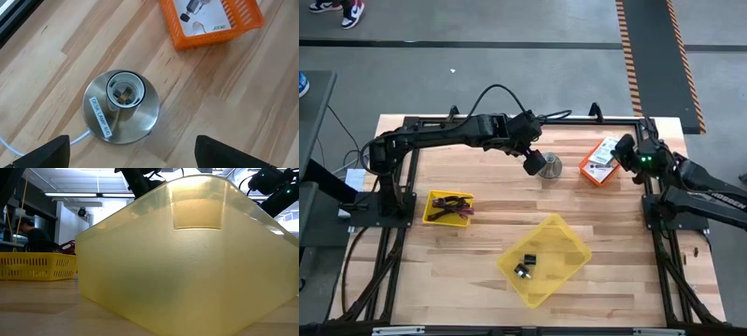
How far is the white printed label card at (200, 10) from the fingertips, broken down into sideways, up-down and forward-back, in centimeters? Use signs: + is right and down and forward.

+11.1, -7.5, +26.3

